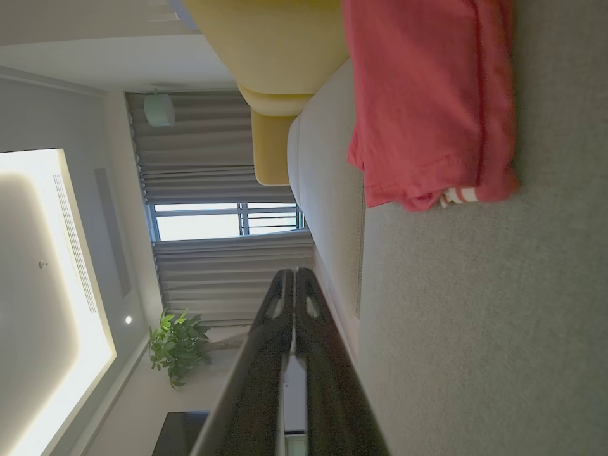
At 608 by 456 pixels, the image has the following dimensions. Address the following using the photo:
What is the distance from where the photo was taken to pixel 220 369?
3.462 meters

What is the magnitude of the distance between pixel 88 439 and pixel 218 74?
3295mm

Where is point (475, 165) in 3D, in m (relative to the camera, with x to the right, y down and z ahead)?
(0.081, -0.029, 0.152)

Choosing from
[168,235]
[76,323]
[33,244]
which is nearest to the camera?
[33,244]

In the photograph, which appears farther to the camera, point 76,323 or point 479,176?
point 76,323

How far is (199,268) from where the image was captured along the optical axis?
401.1 cm

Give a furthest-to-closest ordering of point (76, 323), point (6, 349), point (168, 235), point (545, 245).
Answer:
1. point (168, 235)
2. point (76, 323)
3. point (6, 349)
4. point (545, 245)

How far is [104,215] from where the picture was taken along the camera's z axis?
3.262 m

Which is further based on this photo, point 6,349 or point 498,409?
point 6,349

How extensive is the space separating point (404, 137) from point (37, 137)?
3.144 metres

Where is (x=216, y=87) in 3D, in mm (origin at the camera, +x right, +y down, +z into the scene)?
(-900, -1443, 3294)

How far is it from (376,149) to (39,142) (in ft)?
10.199

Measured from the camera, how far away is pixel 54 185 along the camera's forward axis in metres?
2.388

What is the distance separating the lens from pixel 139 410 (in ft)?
9.426

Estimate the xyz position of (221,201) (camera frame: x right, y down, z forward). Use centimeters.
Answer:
(-101.0, -32.7, 381.3)

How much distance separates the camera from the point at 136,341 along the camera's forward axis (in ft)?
12.002

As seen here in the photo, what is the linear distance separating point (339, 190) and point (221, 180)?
3.298m

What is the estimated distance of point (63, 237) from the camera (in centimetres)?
238.6

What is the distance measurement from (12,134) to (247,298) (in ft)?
9.615

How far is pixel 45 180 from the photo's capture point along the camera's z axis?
2.309 meters

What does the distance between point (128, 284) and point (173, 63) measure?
262.8 cm

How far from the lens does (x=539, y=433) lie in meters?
0.132
